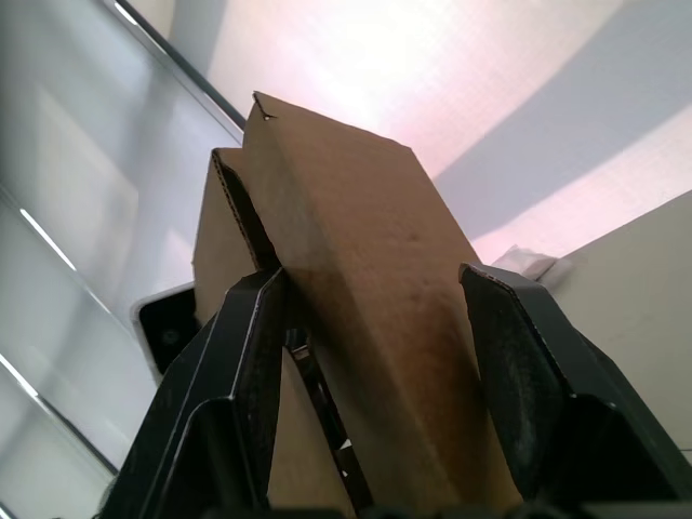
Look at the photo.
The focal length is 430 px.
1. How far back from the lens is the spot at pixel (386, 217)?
Roughly 10.6 cm.
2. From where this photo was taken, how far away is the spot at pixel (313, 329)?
Roughly 9.4 cm.
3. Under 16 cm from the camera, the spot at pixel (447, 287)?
Yep.
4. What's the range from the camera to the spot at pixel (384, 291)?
Roughly 8.8 cm.
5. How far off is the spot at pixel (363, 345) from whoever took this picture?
Roughly 8.1 cm.
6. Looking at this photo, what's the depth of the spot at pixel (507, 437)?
Roughly 7.3 cm.
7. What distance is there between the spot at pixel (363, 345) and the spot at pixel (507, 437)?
Roughly 3.0 cm.
